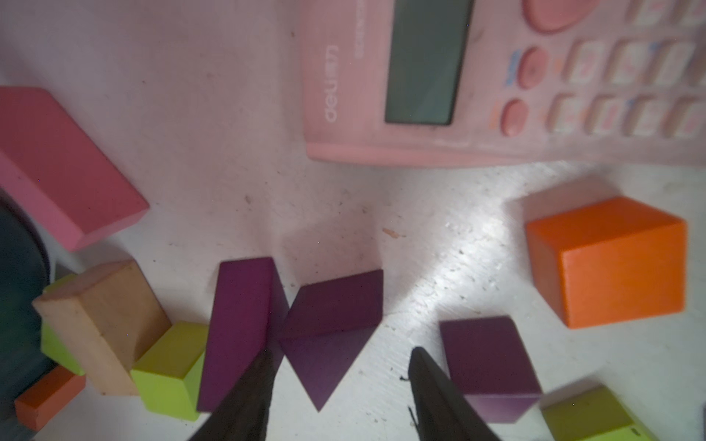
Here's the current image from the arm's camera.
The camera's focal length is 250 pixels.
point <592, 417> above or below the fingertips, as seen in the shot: below
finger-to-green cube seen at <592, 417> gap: 11.3 cm
